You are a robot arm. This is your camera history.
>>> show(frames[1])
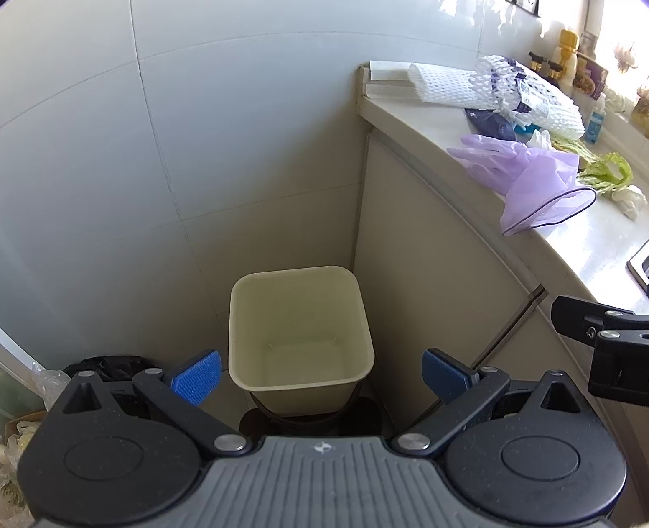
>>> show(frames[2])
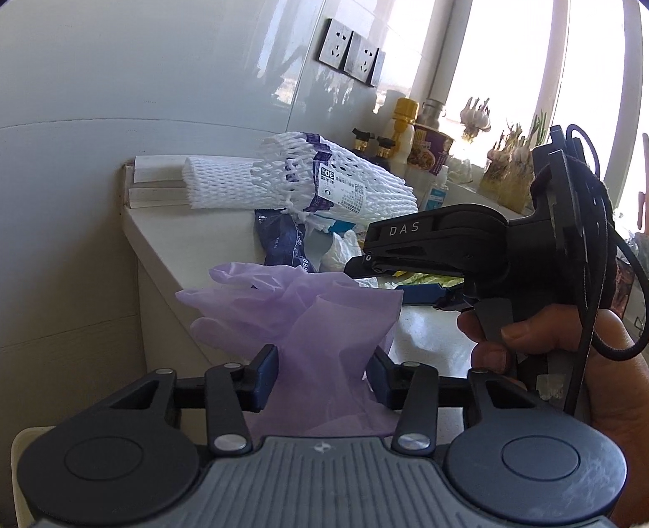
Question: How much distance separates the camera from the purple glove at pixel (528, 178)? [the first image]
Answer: roughly 22.8 centimetres

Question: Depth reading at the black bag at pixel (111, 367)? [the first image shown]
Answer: roughly 64.0 centimetres

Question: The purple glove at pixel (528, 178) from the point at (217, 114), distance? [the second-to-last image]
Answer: roughly 40.4 centimetres

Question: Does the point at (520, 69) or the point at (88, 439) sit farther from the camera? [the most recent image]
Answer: the point at (520, 69)

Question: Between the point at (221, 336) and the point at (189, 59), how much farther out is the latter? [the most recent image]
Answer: roughly 13.7 centimetres

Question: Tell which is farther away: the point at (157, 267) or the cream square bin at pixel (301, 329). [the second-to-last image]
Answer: the cream square bin at pixel (301, 329)

